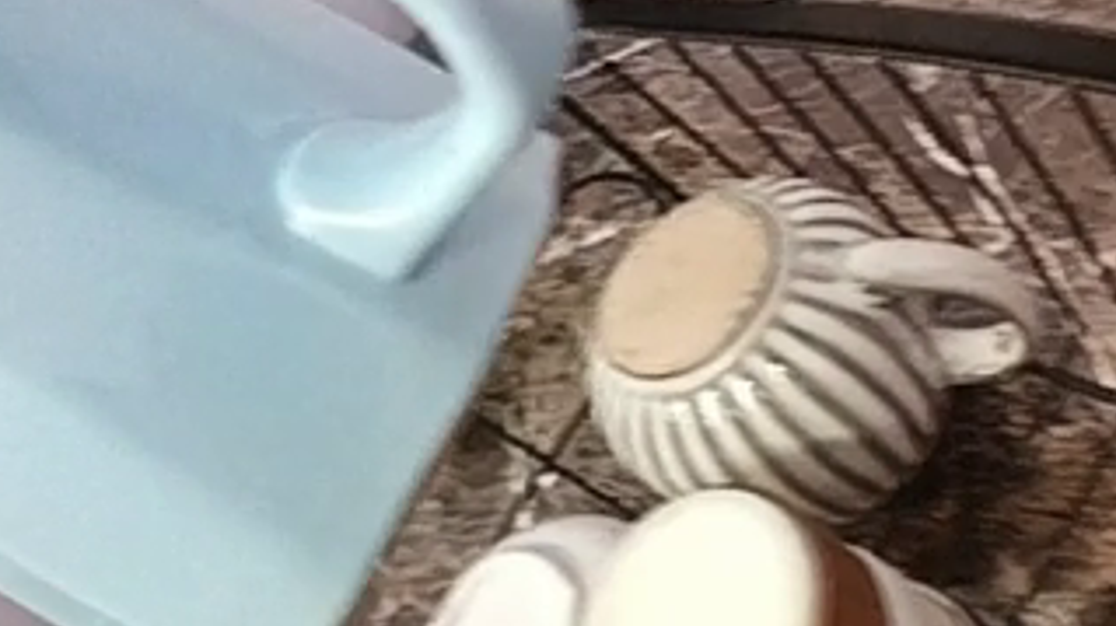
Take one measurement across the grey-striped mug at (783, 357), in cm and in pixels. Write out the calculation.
Physical span ≈ 10.3 cm
Endpoints: (606, 283), (937, 423)
Apparent span = sqrt((937 - 606)^2 + (423 - 283)^2) = 359 px
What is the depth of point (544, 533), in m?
0.361
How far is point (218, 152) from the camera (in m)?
0.109
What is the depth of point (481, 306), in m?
0.115
